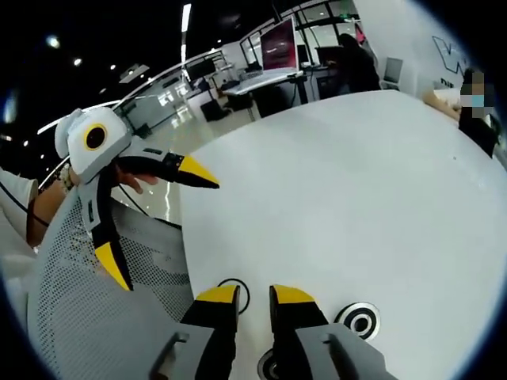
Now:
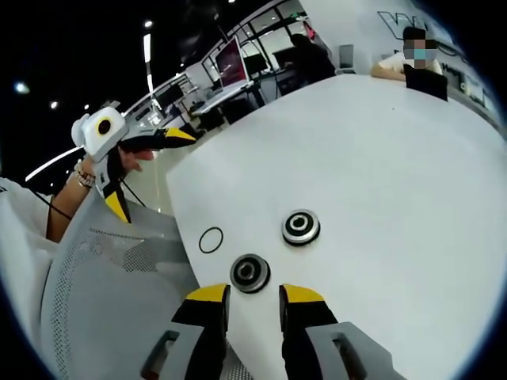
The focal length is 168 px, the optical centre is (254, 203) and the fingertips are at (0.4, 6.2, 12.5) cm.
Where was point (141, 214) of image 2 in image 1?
[138, 226]
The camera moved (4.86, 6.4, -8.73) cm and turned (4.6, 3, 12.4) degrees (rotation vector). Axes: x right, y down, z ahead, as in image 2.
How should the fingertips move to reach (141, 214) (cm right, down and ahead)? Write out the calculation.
Match in image 1: (138, 226)
Lens distortion: too large to triangulate
Estimated depth: about 27.1 cm
Right of the camera: about -21.9 cm
Down from the camera: about 2.1 cm
From the fingertips = (right, down, depth) - fingertips = (-21.9, 2.1, 27.1) - (0.4, 6.2, 12.5) = (-22.3, -4.1, 14.6) cm
If I closed now, would that point be between the fingertips? no
